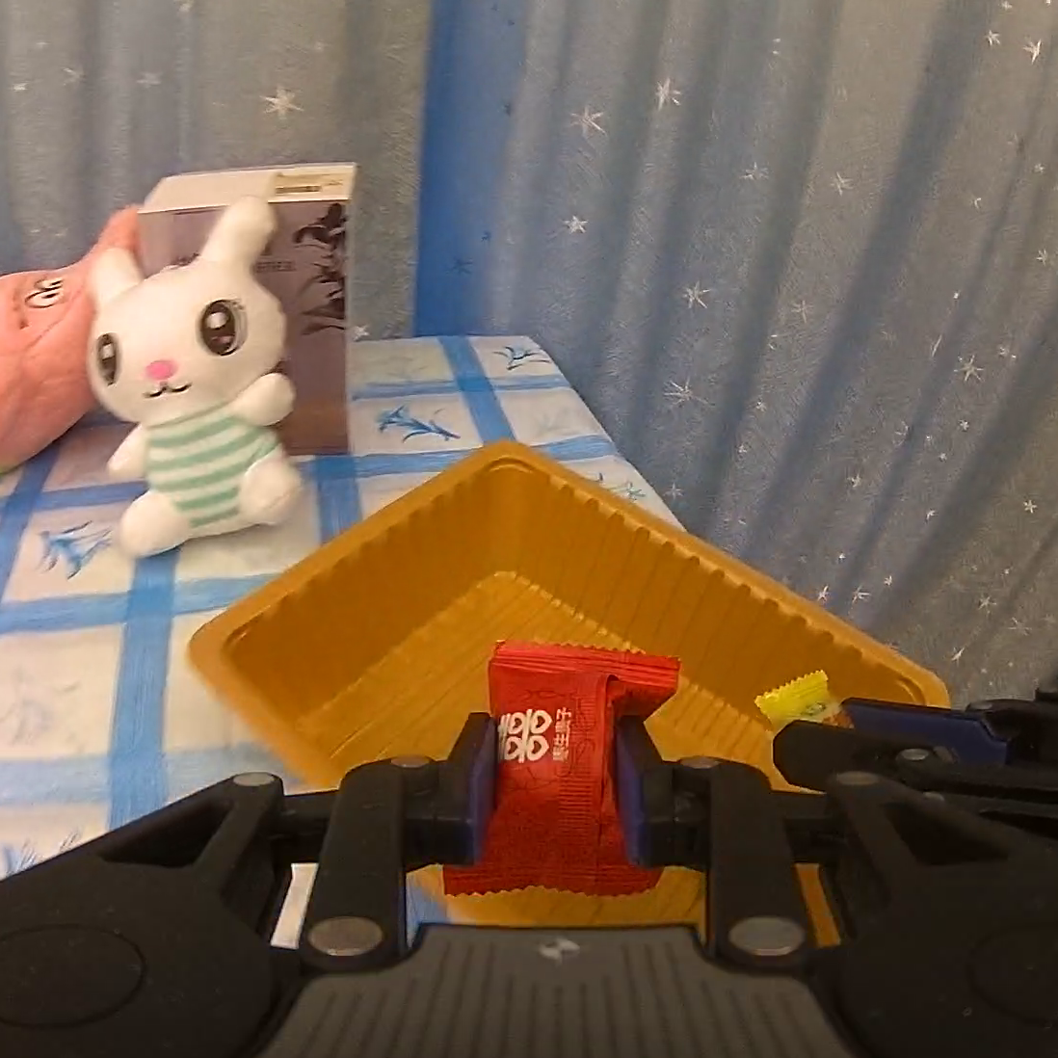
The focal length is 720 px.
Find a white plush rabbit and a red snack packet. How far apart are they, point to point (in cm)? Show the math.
White plush rabbit: pixel (192, 381), depth ≈ 34.0 cm
Red snack packet: pixel (568, 766), depth ≈ 13.5 cm
Difference across the image ≈ 23.8 cm
Depth difference = 34.0 - 13.5 = 20.5 cm
Total distance = sqrt(difference across the image^2 + depth difference^2) = sqrt(23.8^2 + 20.5^2) = 31.4 cm
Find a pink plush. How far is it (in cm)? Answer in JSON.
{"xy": [18, 371], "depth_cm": 36.8}
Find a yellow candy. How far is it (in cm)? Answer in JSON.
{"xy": [799, 699], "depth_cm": 20.4}
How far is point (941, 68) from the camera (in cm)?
49.5
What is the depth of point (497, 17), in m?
0.50
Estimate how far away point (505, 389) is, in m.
0.59
